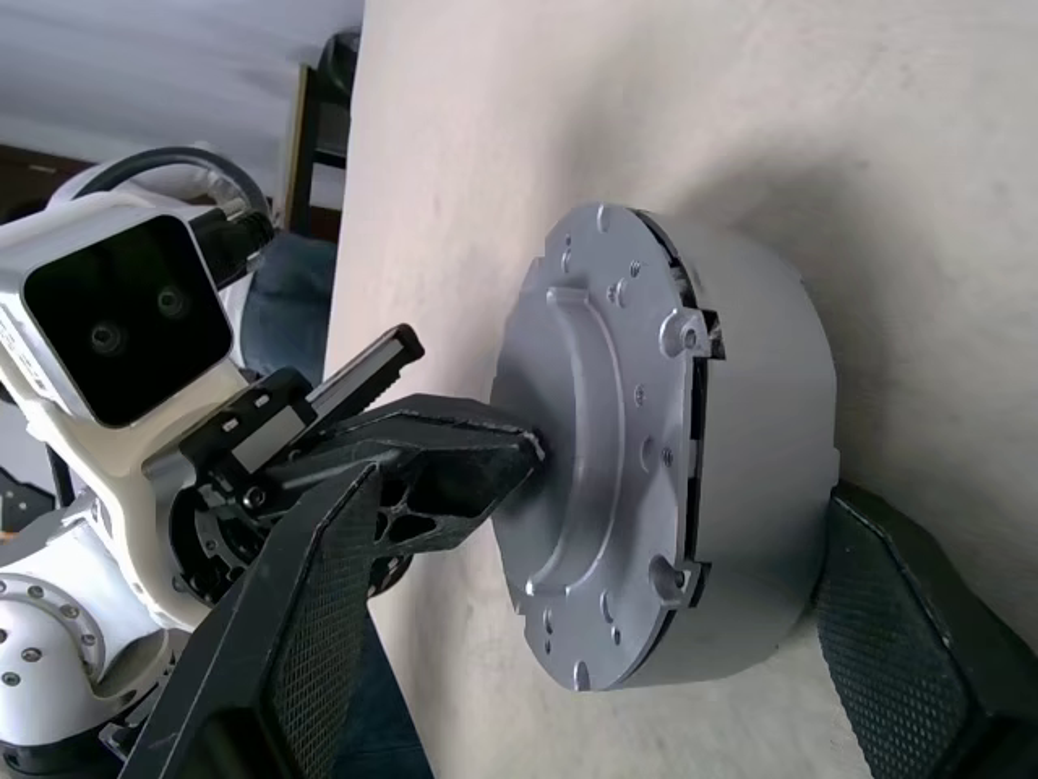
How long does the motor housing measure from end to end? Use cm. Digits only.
7.0

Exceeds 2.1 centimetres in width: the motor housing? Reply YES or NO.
YES

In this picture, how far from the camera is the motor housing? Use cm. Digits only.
8.5

